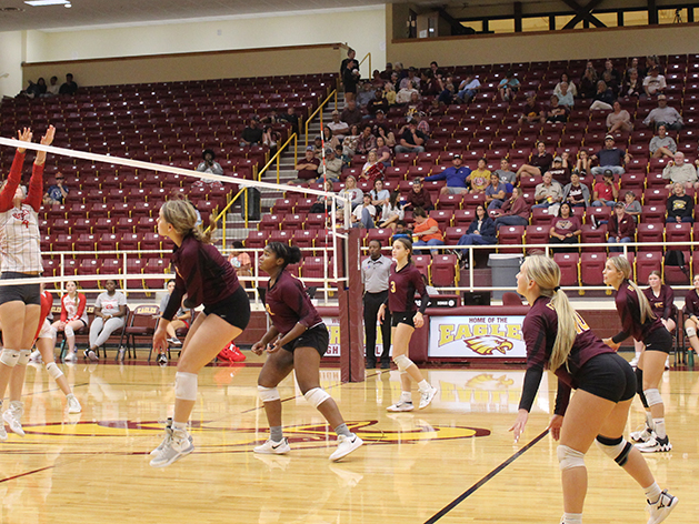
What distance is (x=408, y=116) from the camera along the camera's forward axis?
2115cm

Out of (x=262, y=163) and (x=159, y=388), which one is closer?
(x=159, y=388)

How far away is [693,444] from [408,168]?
1270 cm

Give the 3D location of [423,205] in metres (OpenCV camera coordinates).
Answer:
(1.36, -1.03, 17.44)

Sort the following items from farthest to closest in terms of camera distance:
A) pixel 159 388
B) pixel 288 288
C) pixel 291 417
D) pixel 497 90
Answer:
1. pixel 497 90
2. pixel 159 388
3. pixel 291 417
4. pixel 288 288

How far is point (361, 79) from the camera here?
80.4ft

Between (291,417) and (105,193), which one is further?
(105,193)

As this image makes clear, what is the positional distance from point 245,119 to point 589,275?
36.8ft

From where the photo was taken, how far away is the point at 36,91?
26484 millimetres

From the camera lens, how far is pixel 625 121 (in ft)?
64.0

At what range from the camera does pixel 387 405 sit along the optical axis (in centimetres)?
954

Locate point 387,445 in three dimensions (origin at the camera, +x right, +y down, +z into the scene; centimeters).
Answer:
(28, 139, 718)

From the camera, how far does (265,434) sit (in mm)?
7698

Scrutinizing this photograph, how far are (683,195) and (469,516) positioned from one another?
1229 centimetres

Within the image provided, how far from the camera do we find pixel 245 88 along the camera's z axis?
2485cm

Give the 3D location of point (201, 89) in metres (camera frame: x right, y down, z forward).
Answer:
(-3.94, -4.61, 25.30)

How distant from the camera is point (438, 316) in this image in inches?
544

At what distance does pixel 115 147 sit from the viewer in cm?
2272

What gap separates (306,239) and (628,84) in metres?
9.27

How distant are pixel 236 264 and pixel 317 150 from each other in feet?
26.8

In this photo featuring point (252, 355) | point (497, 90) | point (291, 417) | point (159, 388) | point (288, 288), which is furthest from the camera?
point (497, 90)

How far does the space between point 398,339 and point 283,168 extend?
12968mm
